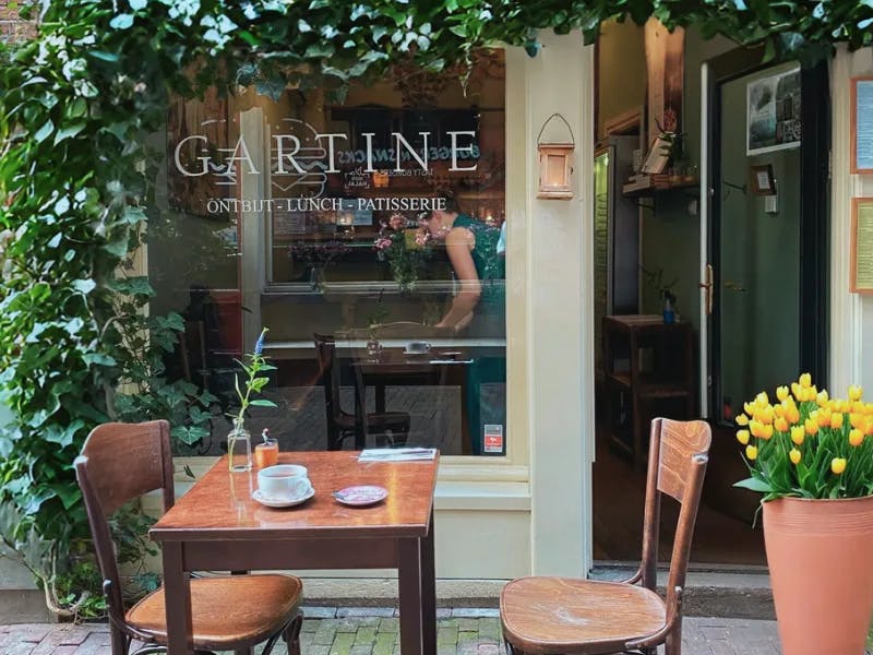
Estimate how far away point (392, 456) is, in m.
2.73
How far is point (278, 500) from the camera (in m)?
2.17
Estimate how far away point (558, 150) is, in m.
3.42
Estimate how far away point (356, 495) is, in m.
2.23
